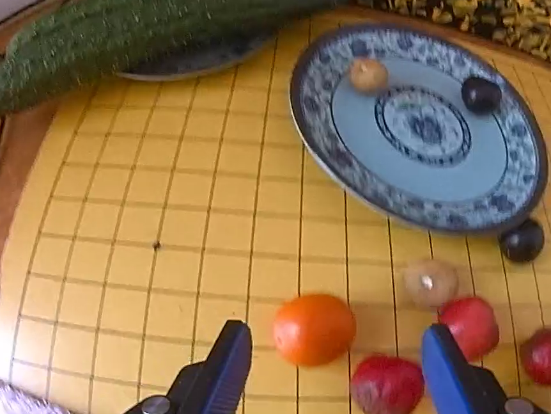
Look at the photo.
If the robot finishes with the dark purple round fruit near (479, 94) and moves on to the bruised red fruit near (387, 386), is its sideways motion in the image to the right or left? Left
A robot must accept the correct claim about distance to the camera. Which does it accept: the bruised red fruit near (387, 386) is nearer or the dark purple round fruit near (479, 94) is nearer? The bruised red fruit is nearer
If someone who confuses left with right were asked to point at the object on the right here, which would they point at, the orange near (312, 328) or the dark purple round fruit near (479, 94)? The orange
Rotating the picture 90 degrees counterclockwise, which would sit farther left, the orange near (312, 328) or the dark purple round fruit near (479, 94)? The dark purple round fruit
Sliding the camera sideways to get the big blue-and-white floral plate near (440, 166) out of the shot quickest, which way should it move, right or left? Left
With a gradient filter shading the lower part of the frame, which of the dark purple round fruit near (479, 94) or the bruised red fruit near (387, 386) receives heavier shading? The bruised red fruit
